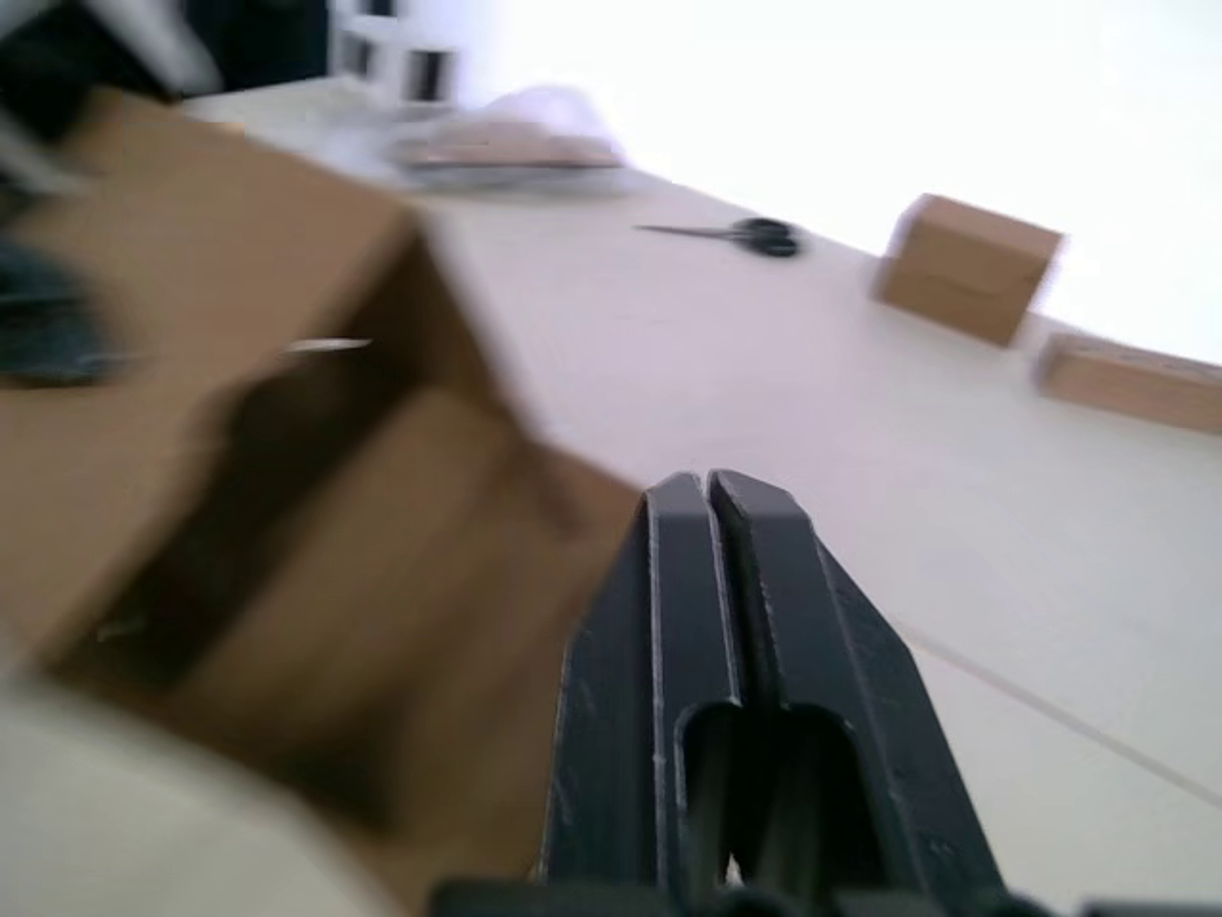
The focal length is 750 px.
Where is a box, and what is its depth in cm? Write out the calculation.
Pixel: (965, 268)
Edges: (895, 238), (1035, 292)
Apparent size = sqrt((1035 - 895)^2 + (292 - 238)^2) = 150 px
Actual size: about 10.0 cm
Distance from the camera = focal length * actual size / apparent size = 750 * 10.0 / 150 = 50.0 cm
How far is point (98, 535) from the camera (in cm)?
10.3
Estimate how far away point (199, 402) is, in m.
0.113
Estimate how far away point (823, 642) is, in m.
0.064
